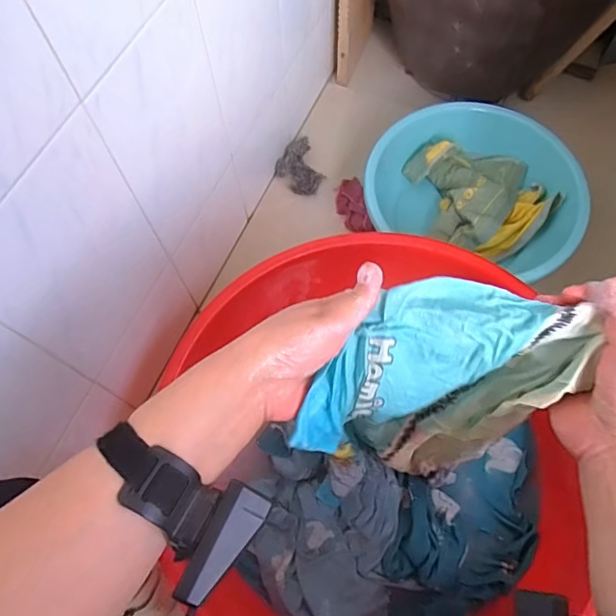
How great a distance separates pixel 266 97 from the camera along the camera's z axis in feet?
2.695

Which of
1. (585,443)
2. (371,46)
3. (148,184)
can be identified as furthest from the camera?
(371,46)

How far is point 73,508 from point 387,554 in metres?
0.512

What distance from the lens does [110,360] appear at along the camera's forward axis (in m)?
0.672

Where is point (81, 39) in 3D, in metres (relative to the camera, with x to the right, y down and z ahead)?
(-0.191, -0.227, 0.425)

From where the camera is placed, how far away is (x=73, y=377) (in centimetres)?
60.5

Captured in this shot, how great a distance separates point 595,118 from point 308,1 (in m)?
0.644

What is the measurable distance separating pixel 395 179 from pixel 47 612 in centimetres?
83.8

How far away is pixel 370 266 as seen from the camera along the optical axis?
1.136 feet

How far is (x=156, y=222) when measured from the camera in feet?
2.136

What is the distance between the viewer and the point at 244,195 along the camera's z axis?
2.913 ft

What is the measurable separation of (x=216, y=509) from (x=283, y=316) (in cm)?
12.5

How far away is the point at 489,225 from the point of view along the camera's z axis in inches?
33.23

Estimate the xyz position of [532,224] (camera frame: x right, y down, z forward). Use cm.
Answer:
(39.2, -14.6, 87.8)

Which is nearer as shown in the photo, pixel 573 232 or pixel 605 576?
pixel 605 576

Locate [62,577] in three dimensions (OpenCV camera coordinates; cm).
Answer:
(-11.8, 13.0, 24.3)

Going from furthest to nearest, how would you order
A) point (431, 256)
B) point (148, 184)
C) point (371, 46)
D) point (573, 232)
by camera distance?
1. point (371, 46)
2. point (573, 232)
3. point (431, 256)
4. point (148, 184)

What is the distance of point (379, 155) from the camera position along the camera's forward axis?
862 millimetres

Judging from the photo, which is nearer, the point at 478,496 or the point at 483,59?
the point at 478,496

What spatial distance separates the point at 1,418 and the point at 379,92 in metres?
0.914

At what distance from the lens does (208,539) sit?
286 mm

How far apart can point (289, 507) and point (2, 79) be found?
1.936 ft

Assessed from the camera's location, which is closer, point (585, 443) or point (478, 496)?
point (585, 443)
